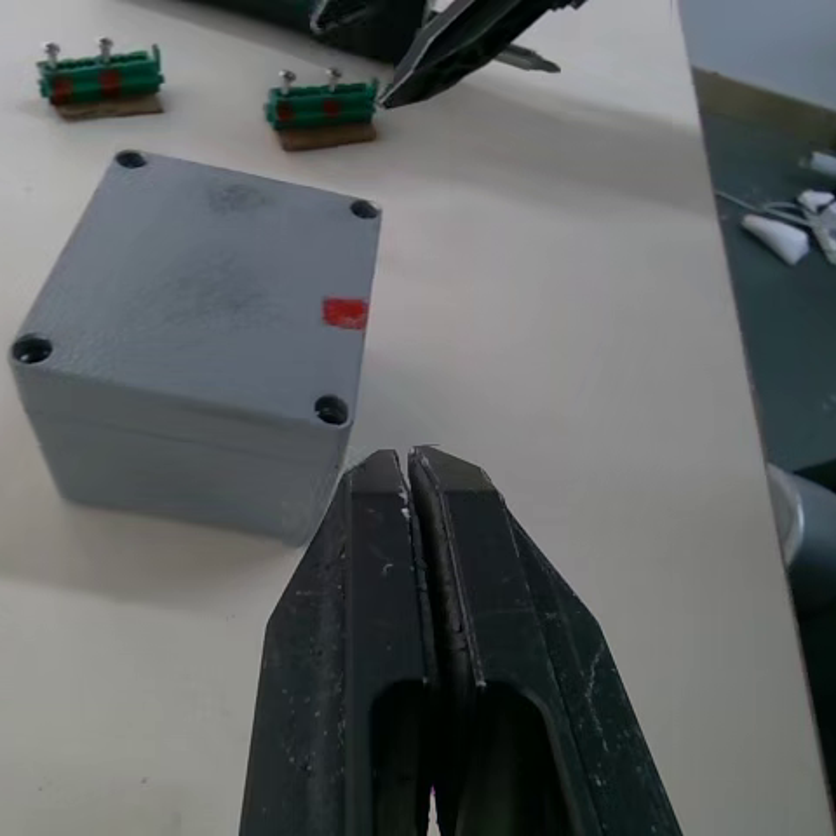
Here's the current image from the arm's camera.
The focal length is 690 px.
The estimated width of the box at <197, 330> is 7.0 centimetres.
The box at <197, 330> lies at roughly 14.7 centimetres from the camera.
